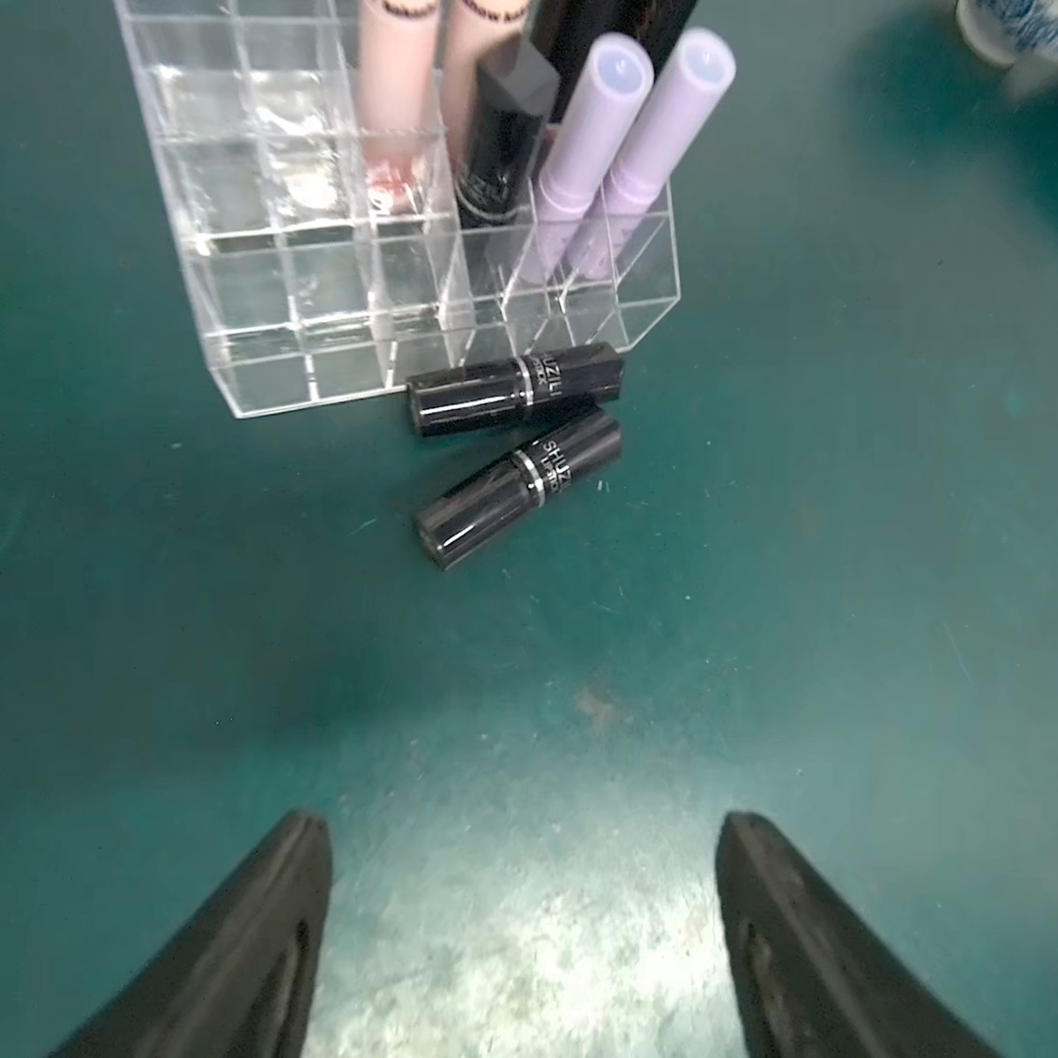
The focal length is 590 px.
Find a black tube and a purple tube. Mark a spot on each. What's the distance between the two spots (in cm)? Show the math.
Black tube: pixel (513, 487), depth ≈ 19.0 cm
Purple tube: pixel (696, 78), depth ≈ 14.7 cm
Offset across the image ≈ 10.4 cm
Depth offset = 19.0 − 14.7 = 4.3 cm
Straight-line distance = √(offset across the image² + depth offset²) = √(10.4² + 4.3²) = 11.3 cm
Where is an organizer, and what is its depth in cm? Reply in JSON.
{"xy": [443, 302], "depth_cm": 20.2}
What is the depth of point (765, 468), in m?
0.234
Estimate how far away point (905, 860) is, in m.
0.218
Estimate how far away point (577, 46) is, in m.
0.149
